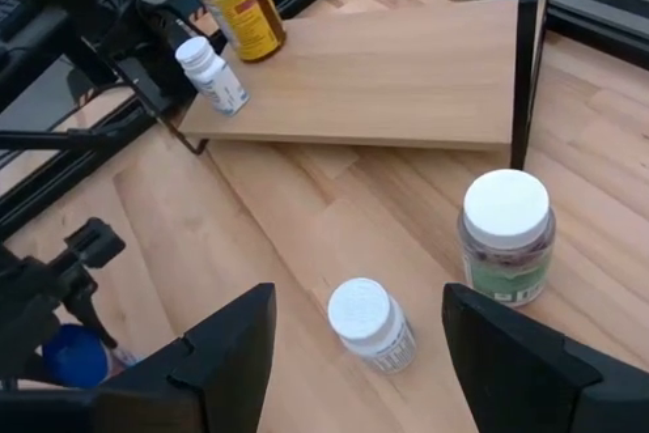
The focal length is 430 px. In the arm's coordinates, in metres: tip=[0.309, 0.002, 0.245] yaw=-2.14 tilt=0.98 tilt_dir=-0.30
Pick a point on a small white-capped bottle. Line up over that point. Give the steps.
Small white-capped bottle: pixel (210, 72)
Going straight down, the gripper lands at: (469, 429)
Offset right in the picture: about -0.202 m
Offset up in the picture: about 0.354 m
Picture right, in the arm's axes = (cos(yaw), sin(yaw)) = (cos(-2.14), sin(-2.14)) = (-0.539, -0.842)
Picture up, in the arm's axes = (-sin(yaw), cos(yaw)) = (0.842, -0.539)
Move = offset right * picture right + offset up * picture up = -0.202 * (-0.539, -0.842) + 0.354 * (0.842, -0.539) = (0.407, -0.021) m
Goal = tip + move = (0.309, 0.002) + (0.407, -0.021) = (0.716, -0.019) m
Length of the move = sqrt(0.407^2 + (-0.021)^2) = 0.408 m
Already lined up (within 0.02 m)? 0.408 >= 0.02, so no
